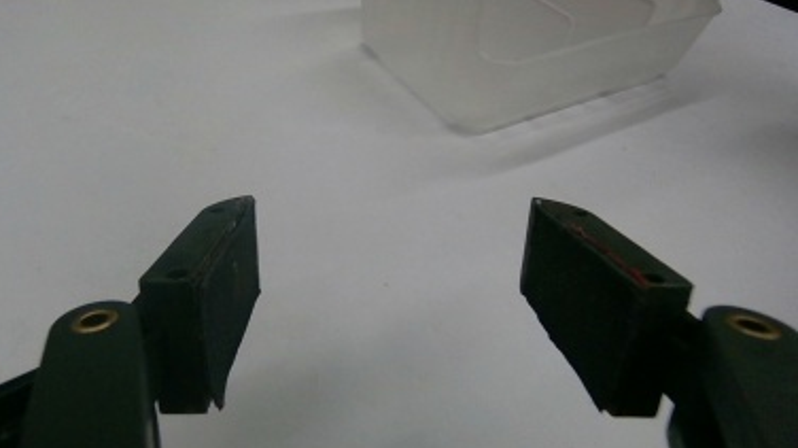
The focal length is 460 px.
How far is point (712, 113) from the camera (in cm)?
31.4
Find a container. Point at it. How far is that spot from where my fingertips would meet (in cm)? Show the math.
Where the fingertips would meet: at (388, 229), depth: about 11.2 cm
Container: at (512, 32), depth: about 28.0 cm
Forward = object depth - fingertip depth = 28.0 - 11.2 = 16.8 cm
Right of the fingertips: about 9.0 cm
Down from the fingertips: about -11.2 cm
Straight-line distance = sqrt(forward^2 + right^2 + down^2) = sqrt(16.8^2 + 9.0^2 + (-11.2)^2) = 22.1 cm
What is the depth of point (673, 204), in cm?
24.4
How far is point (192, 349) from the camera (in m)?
0.069
